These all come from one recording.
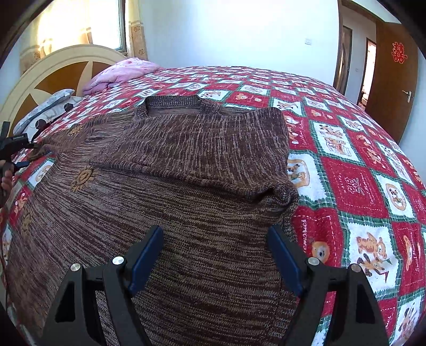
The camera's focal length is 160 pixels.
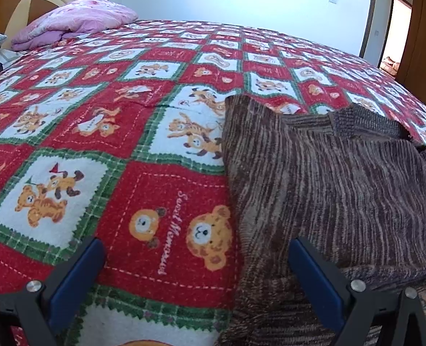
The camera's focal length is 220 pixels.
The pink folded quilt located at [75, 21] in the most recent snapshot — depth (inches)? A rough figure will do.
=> 25
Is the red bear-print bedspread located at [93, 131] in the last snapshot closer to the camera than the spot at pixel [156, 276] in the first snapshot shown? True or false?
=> false
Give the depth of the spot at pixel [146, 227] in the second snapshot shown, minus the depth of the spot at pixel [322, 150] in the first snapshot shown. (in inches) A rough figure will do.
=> -3
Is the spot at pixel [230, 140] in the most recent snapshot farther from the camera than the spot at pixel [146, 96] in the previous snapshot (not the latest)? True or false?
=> false
